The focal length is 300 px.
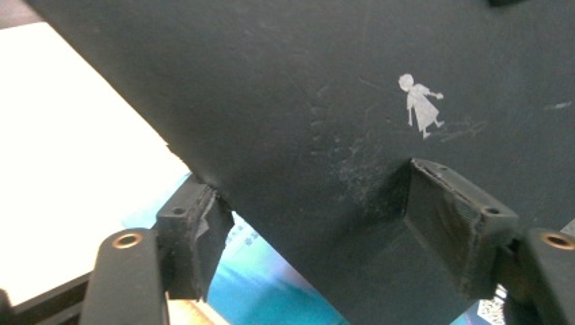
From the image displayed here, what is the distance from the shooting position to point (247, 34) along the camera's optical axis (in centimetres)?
7.6

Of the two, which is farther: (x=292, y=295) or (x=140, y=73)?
(x=292, y=295)

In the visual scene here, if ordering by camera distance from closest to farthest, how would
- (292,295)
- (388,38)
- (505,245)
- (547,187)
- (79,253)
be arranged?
1. (505,245)
2. (388,38)
3. (547,187)
4. (292,295)
5. (79,253)

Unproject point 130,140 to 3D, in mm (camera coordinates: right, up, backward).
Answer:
(-146, 21, -271)

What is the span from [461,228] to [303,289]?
0.122m

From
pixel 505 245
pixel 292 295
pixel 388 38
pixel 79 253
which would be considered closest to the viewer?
pixel 505 245

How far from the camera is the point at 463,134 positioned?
0.100 m

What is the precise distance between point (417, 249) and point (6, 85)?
0.388 m

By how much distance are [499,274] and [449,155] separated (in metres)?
0.046

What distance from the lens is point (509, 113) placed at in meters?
0.105

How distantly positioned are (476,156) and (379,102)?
47 millimetres

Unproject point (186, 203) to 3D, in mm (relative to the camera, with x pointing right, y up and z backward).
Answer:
(-25, -10, -72)

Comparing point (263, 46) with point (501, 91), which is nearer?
point (263, 46)

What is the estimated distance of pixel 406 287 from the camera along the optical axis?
10.9 cm

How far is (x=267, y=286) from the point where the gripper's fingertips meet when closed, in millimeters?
89

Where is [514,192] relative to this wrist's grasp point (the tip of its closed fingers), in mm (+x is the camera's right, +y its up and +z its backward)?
(84, -5, -7)

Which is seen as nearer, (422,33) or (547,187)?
(422,33)

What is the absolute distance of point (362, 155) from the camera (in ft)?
0.298

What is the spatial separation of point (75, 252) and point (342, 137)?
8.12 inches

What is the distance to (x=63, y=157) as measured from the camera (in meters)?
0.245

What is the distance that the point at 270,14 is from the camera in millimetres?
77

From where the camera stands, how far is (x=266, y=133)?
0.270ft

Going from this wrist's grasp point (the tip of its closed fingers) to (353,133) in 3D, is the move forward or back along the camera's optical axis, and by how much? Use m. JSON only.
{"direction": "back", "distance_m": 0.025}

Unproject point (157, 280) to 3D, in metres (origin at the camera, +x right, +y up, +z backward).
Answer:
(-0.024, -0.021, -0.053)

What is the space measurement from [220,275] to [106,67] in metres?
0.134

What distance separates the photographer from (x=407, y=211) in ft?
0.319

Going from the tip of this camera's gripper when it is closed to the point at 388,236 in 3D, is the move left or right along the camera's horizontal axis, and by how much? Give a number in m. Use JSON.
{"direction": "right", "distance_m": 0.025}
